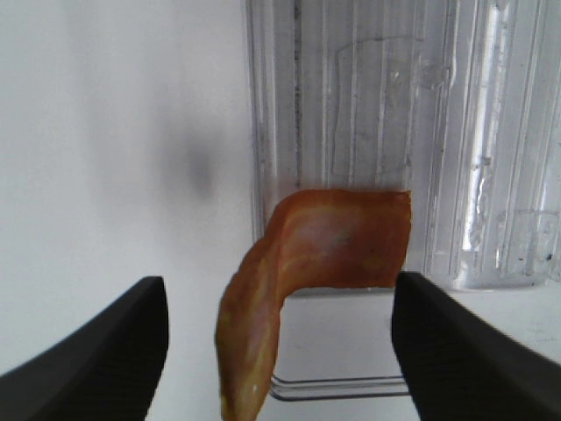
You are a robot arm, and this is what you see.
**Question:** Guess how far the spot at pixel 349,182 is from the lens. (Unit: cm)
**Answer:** Approximately 17.4 cm

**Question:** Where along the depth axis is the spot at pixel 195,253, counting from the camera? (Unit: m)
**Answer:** Approximately 0.181 m

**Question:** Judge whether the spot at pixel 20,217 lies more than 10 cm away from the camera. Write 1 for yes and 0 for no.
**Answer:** 1

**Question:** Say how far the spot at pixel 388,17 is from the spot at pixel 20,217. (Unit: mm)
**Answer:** Approximately 160 mm

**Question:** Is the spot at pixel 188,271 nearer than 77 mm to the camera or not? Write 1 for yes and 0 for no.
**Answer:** 0

